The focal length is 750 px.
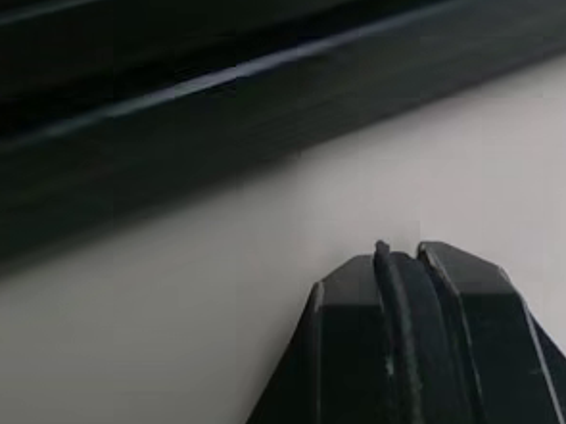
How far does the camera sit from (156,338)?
96mm

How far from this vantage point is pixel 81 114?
0.077 metres

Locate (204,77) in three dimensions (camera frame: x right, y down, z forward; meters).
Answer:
(-0.008, -0.014, 0.079)

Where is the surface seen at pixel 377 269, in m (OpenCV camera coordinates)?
(0.010, 0.006, 0.078)

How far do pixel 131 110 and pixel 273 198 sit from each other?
0.030m

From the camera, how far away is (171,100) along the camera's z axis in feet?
0.260

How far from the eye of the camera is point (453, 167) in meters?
0.107

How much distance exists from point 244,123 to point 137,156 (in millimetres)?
13

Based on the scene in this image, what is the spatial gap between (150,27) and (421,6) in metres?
0.032

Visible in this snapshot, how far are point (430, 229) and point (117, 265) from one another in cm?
4.1

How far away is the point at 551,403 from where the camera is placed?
6.2cm

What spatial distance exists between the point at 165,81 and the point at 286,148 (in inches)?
1.02

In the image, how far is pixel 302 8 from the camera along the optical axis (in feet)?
0.249

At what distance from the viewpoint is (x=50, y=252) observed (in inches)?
3.93

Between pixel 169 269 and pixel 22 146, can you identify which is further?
pixel 169 269

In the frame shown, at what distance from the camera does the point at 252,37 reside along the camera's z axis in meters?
0.077

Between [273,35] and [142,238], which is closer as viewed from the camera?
[273,35]

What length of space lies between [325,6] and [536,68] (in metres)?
0.050

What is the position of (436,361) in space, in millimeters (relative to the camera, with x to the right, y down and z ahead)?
(13, 13, 67)

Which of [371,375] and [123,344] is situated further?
[123,344]

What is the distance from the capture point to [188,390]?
0.305ft
